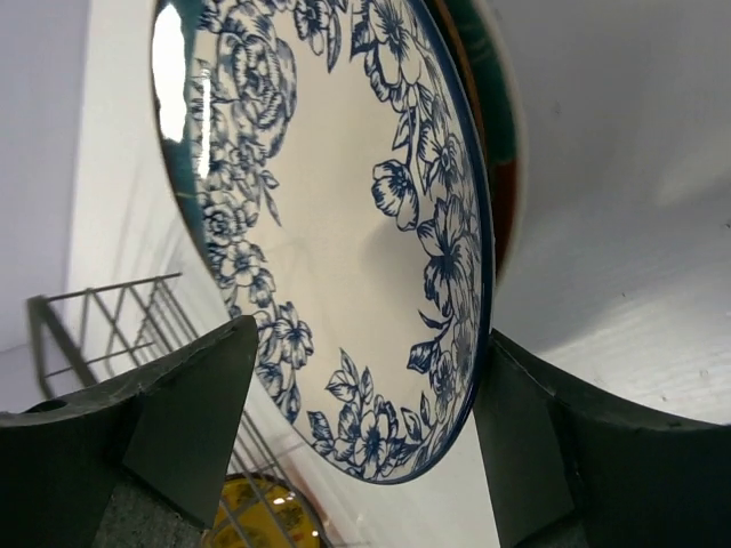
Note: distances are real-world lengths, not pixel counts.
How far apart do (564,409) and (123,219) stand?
1.603 feet

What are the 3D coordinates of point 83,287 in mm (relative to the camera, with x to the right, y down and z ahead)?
(-436, 24, 663)

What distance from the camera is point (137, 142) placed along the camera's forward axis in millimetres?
377

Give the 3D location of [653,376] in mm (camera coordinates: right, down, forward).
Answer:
(104, 39, 166)

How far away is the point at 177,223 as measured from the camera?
37.7 centimetres

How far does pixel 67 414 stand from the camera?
0.068 m

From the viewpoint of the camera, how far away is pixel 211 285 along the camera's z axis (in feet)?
1.236

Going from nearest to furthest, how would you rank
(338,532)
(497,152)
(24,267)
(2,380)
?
1. (497,152)
2. (338,532)
3. (24,267)
4. (2,380)

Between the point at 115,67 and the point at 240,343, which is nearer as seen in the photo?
the point at 240,343

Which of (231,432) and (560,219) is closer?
(231,432)

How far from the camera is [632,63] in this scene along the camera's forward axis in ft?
0.449

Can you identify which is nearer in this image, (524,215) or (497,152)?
(497,152)

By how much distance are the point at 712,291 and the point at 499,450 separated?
0.311ft

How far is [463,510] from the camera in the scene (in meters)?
0.268

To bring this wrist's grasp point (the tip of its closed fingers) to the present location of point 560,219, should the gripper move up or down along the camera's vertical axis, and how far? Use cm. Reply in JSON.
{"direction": "up", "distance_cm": 3.8}

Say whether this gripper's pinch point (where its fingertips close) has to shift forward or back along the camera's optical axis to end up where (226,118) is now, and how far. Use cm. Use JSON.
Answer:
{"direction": "forward", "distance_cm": 7.2}

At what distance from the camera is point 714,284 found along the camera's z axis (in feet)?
0.470

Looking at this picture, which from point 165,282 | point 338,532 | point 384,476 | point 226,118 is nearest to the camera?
point 384,476

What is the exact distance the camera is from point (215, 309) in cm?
38.7

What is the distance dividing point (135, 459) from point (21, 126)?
0.480 meters

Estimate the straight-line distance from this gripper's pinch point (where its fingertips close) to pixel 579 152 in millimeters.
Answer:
98

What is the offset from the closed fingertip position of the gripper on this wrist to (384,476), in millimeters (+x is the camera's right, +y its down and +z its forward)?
(9, 58, 17)

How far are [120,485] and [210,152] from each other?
197 millimetres

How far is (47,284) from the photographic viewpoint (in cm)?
70.7

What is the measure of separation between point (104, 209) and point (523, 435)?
0.522 metres

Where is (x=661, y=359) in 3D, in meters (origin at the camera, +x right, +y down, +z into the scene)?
(0.104, 0.032, 0.162)

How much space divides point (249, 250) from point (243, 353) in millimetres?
111
